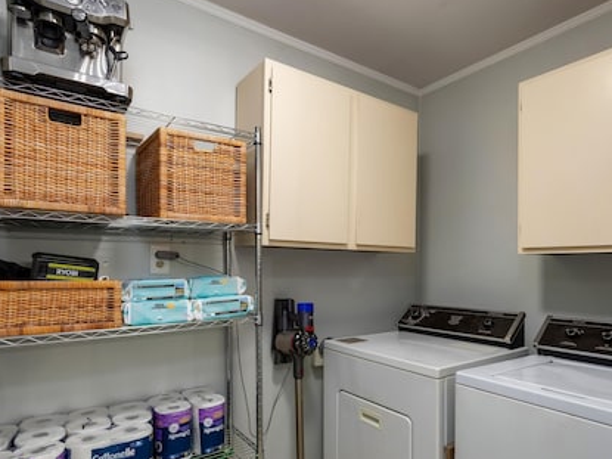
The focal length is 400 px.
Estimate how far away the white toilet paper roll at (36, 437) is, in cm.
134.9
